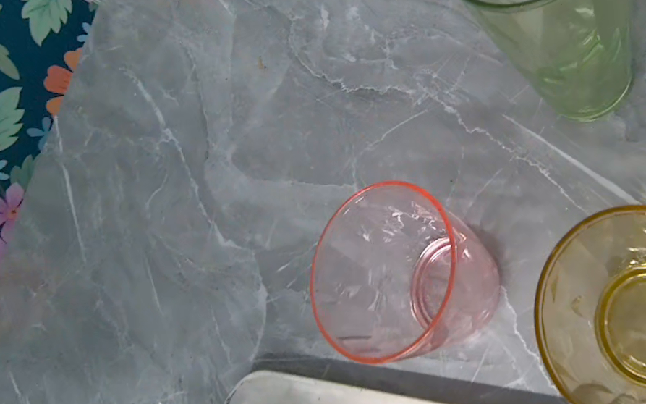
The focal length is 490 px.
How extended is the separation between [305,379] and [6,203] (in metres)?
0.539

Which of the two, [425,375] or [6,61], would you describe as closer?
[425,375]

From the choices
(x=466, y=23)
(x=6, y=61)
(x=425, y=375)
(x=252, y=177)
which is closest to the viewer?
(x=425, y=375)

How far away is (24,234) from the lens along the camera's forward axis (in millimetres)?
657

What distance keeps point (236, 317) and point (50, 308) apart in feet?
0.782

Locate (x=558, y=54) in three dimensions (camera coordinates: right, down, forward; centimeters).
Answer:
(11.0, -6.6, 20.8)

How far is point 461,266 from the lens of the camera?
0.769 feet

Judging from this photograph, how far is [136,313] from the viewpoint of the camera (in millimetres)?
508

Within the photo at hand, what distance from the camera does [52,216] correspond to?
0.636 m

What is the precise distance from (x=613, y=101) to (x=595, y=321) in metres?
0.126

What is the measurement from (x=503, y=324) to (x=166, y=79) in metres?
0.439

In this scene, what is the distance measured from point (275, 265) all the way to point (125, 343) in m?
0.163

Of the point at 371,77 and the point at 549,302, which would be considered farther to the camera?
the point at 371,77

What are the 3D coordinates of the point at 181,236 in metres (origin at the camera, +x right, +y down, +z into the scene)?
(-0.112, 0.026, 0.500)

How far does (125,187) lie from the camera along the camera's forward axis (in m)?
0.572

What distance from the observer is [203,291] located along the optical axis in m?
0.464

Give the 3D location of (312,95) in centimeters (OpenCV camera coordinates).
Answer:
(-0.4, -8.8, 44.7)

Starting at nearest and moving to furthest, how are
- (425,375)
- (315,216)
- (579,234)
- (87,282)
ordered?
1. (579,234)
2. (425,375)
3. (315,216)
4. (87,282)

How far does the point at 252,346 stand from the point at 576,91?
298 mm

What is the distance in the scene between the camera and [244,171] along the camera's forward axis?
0.474 m

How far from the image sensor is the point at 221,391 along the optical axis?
423 millimetres

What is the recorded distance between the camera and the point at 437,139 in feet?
1.160

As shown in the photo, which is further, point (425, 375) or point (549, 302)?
point (425, 375)
